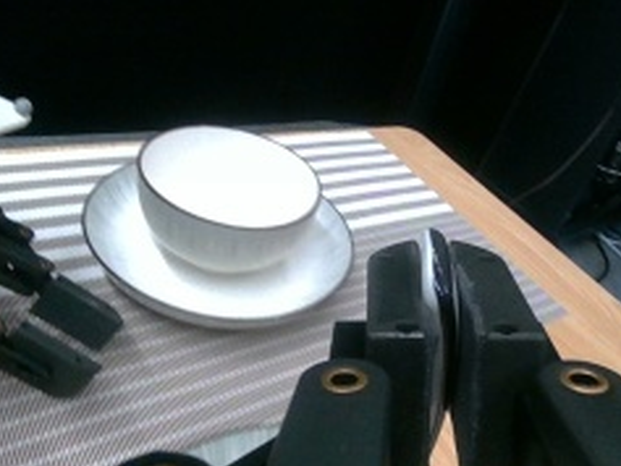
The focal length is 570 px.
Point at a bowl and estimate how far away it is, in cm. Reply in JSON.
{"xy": [229, 189], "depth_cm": 40.2}
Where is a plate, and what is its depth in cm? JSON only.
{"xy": [218, 299], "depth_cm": 36.7}
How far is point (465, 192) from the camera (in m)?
0.60
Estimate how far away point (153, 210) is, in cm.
33.0
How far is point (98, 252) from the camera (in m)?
0.34
